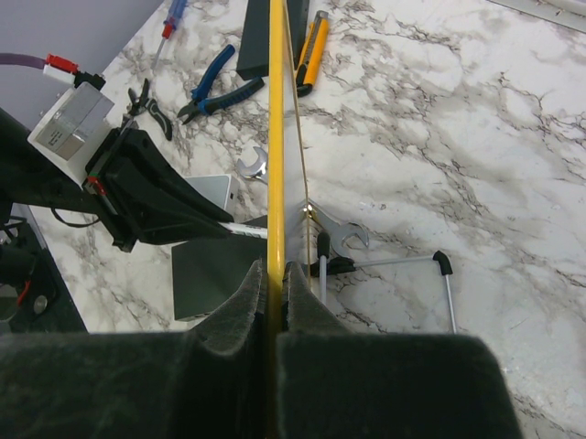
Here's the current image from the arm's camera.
[INFO] camera proximity point x=194, y=172 vs point x=22, y=222: point x=194, y=172
[INFO] distance from camera to point x=360, y=38: 50.4 centimetres
[INFO] point x=239, y=125 or point x=485, y=142 farther away: point x=239, y=125
[INFO] point x=507, y=78 camera distance: 40.7 centimetres
